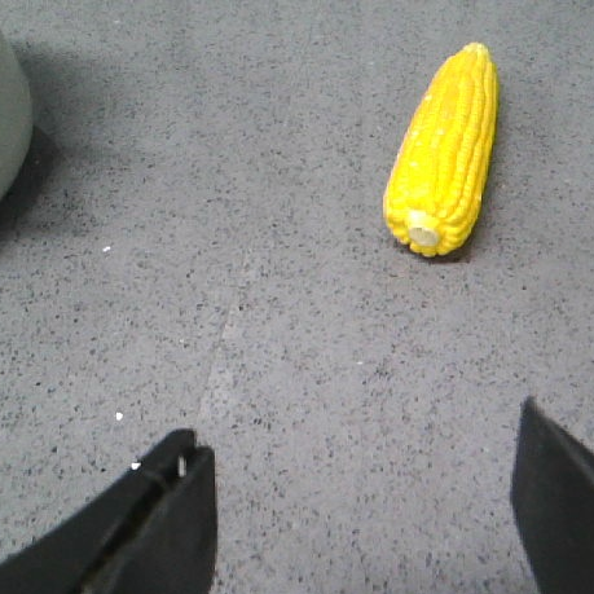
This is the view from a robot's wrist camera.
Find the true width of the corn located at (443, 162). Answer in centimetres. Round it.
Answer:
I'd put it at 5 cm.
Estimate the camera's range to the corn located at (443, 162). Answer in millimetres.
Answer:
Depth: 338 mm.
